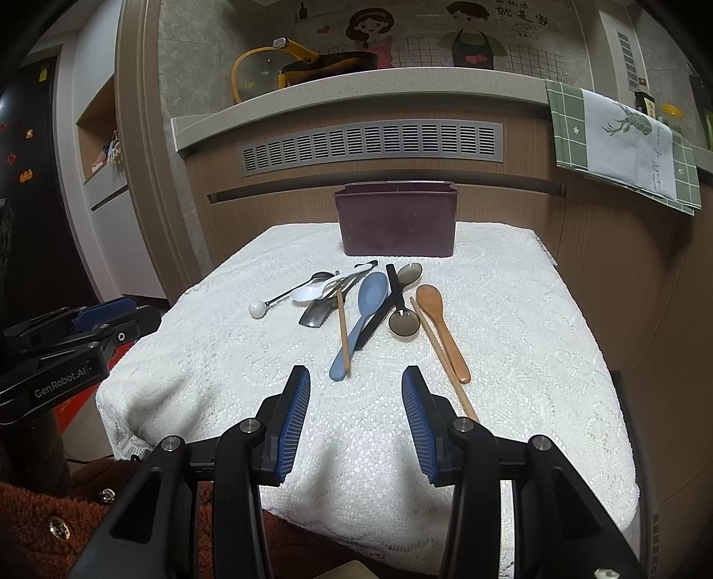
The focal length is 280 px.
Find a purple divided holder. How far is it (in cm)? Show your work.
Pixel: (397, 221)
Endpoints: (338, 219), (456, 219)
Size in the image = 456 - 338 = 118 px
Real size: about 17.9 cm
Distance from the camera = focal length * real size / size in the image = 280 * 17.9 / 118 = 42.5 cm
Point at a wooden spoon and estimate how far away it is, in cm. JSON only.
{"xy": [441, 325], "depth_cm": 27.3}
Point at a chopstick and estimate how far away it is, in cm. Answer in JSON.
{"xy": [342, 330], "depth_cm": 28.8}
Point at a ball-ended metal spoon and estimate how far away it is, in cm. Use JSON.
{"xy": [258, 309], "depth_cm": 32.8}
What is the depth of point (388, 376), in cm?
23.5
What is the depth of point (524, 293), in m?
0.307
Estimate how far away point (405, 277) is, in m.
0.351
